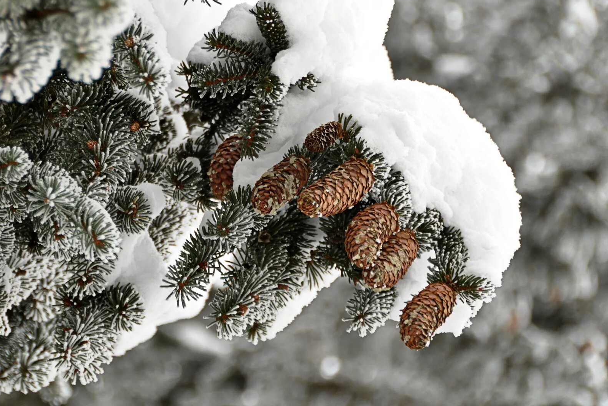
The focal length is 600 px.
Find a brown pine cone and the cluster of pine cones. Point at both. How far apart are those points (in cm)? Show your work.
Brown pine cone: pixel (338, 189), depth ≈ 49.6 cm
Cluster of pine cones: pixel (363, 230), depth ≈ 50.8 cm
Difference in the image plane ≈ 4.2 cm
Depth difference = 50.8 - 49.6 = 1.2 cm
Total distance = √(difference in the image plane² + depth difference²) = √(4.2² + 1.2²) = 4.4 cm
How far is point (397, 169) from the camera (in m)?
0.55
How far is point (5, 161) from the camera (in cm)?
47.9
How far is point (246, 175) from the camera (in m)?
0.57
